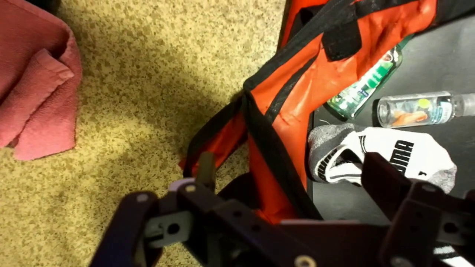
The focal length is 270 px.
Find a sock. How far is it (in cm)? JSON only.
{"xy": [385, 142], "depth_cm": 30.8}
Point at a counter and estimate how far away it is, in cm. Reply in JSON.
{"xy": [148, 92], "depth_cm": 33.7}
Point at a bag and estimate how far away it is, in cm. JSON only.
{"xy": [323, 89], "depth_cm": 28.8}
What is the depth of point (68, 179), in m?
0.355
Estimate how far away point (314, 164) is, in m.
0.305
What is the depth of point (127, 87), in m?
0.338
